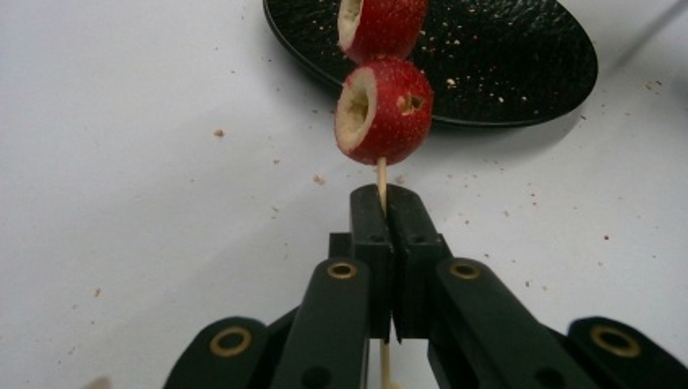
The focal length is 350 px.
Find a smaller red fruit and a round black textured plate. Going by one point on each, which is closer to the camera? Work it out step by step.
Smaller red fruit: at (383, 115), depth: about 8.1 cm
Round black textured plate: at (505, 57), depth: about 22.2 cm
Compare the depths: 8.1 < 22.2
Closer: smaller red fruit
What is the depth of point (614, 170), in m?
0.189
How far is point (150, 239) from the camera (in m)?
0.134
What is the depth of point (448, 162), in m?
0.177
